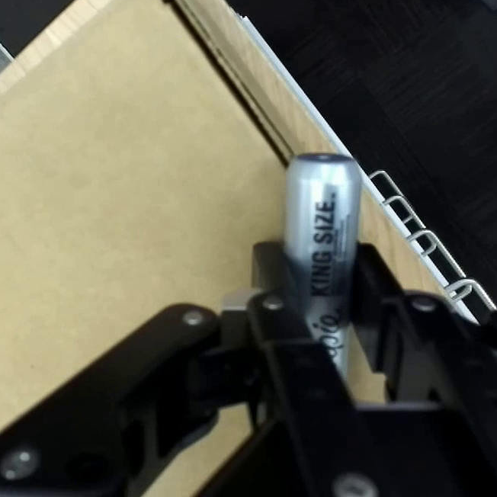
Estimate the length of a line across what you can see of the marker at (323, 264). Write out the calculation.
Actual size ≈ 1.7 cm
Endpoints: (289, 263), (351, 266)
Size in the image = √((351 - 289)² + (266 - 263)²) = 62 px
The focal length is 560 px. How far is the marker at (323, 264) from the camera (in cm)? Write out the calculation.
Depth = focal length · actual size / size in the image = 560 · 1.7 / 62 = 15.4 cm
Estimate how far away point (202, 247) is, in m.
0.176
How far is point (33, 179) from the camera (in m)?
0.172
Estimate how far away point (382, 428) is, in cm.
9.1
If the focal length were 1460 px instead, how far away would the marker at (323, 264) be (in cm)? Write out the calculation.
Depth = focal length · actual size / size in the image = 1460 · 1.7 / 62 = 40.0 cm
